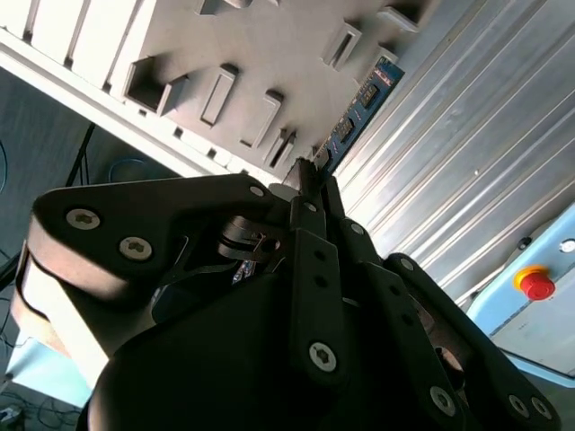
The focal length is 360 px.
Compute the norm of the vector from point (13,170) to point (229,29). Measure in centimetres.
I get 146.6 centimetres.

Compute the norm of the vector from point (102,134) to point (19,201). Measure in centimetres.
I get 52.8 centimetres.

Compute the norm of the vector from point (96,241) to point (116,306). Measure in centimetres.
I get 1.4 centimetres.

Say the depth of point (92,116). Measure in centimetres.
It's roughly 36.5 centimetres from the lens.

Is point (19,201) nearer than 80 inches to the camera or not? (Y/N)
Y

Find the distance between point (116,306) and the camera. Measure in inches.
The camera is 2.9 inches from point (116,306).

